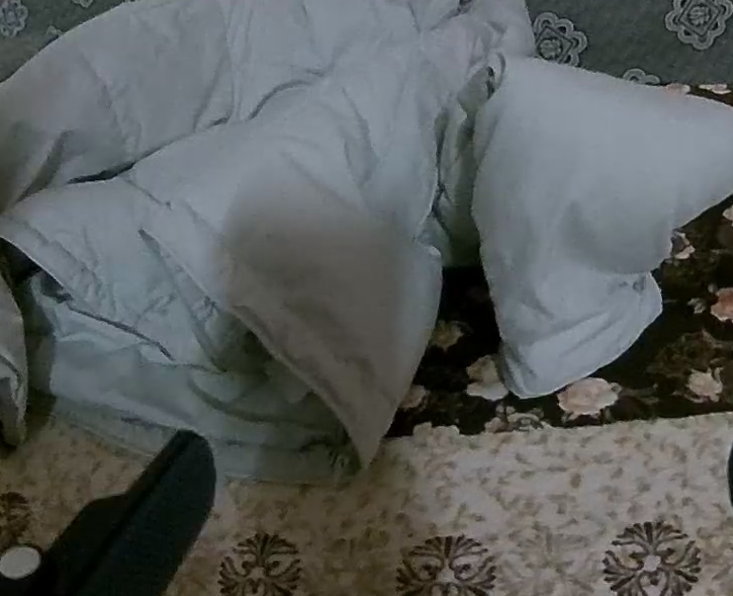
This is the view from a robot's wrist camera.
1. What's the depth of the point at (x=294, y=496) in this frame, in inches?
13.6 inches
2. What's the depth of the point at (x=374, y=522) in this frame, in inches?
12.7 inches
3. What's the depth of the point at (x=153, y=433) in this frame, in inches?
15.5 inches
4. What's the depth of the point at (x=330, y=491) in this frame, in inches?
13.6 inches
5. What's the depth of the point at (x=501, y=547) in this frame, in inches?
11.7 inches
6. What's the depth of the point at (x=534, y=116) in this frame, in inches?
11.7 inches
